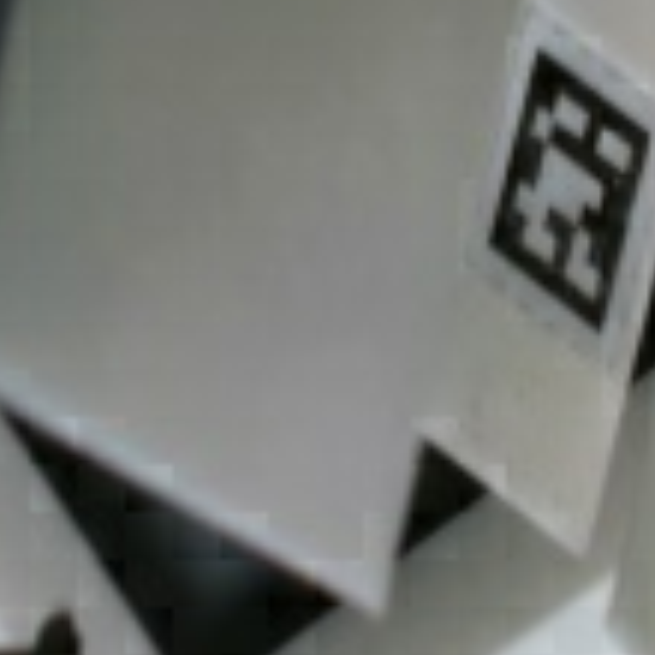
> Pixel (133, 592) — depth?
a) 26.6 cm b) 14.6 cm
a)
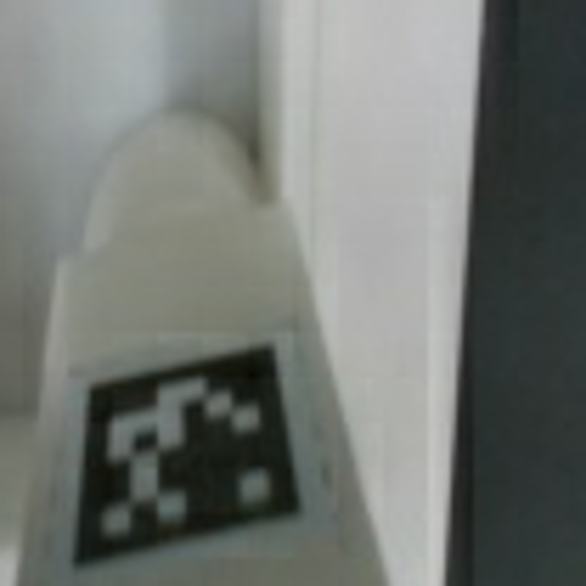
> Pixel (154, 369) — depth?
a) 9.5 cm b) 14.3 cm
a)
